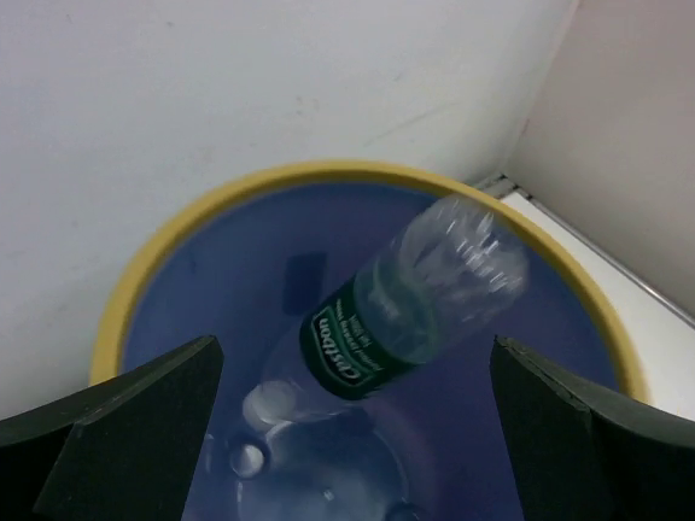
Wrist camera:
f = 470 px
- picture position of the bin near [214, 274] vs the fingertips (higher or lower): higher
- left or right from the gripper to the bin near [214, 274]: left
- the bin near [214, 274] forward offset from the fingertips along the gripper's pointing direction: 10.3 cm
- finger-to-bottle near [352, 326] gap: 8.8 cm
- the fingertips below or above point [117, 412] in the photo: above
